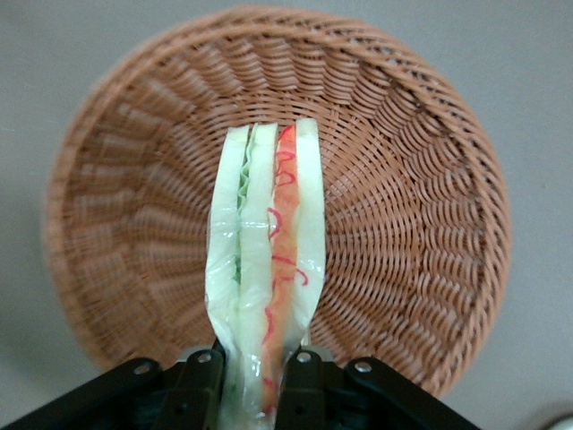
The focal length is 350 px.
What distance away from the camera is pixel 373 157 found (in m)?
0.241

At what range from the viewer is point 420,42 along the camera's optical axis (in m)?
0.238

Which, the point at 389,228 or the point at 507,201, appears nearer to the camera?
the point at 507,201

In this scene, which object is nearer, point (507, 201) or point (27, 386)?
point (507, 201)

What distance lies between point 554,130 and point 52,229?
13.73 inches

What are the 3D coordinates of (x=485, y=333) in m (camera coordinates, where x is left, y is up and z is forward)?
(-0.123, -0.071, 0.216)

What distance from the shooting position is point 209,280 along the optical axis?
152 millimetres

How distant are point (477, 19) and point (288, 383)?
259mm

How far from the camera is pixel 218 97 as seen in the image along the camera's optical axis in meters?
0.239

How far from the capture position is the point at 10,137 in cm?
26.4

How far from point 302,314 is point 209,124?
15.7 centimetres

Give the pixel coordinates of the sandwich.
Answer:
[264,260]

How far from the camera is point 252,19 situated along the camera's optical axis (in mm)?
188

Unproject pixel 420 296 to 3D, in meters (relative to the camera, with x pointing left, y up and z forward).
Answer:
(-0.096, -0.056, 0.254)

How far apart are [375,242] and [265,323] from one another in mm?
134

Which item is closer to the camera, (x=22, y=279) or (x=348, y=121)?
(x=348, y=121)

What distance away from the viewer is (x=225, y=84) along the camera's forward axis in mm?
228

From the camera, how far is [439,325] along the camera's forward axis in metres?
0.236
